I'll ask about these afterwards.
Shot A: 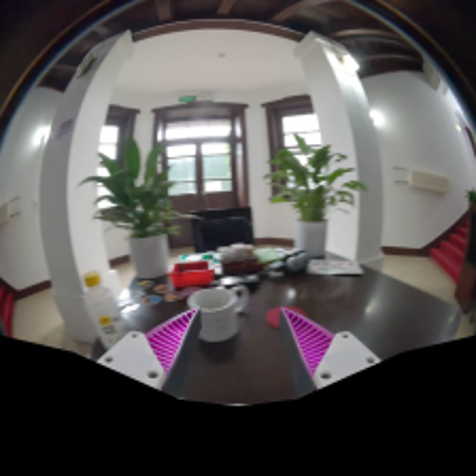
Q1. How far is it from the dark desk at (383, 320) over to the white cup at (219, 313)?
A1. ~1.2 ft

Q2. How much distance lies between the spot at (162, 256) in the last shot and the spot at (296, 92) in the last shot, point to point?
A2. ~12.6 ft

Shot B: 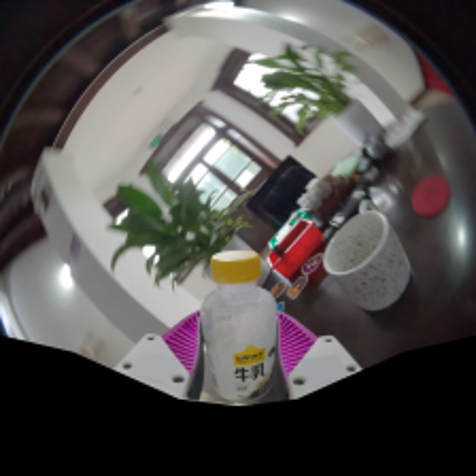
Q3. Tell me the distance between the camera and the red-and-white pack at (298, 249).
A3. ~1.3 ft

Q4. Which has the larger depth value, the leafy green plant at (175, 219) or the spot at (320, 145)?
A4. the spot at (320, 145)

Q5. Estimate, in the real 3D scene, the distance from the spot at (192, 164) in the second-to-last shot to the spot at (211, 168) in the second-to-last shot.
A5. ~1.3 ft

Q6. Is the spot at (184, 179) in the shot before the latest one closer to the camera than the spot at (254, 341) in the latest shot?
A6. no

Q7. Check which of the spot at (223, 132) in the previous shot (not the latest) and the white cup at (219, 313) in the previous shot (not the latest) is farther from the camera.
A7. the spot at (223, 132) in the previous shot (not the latest)

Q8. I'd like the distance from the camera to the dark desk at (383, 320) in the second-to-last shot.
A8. ~1.0 ft

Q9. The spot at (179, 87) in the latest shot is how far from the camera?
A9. ~8.0 ft

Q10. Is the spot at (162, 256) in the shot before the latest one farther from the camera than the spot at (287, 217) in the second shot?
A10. no

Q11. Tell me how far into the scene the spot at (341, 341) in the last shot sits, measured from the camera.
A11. ~0.6 ft

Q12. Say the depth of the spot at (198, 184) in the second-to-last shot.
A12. ~11.9 ft

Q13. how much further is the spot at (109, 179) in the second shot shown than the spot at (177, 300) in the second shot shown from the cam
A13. ~5.1 ft

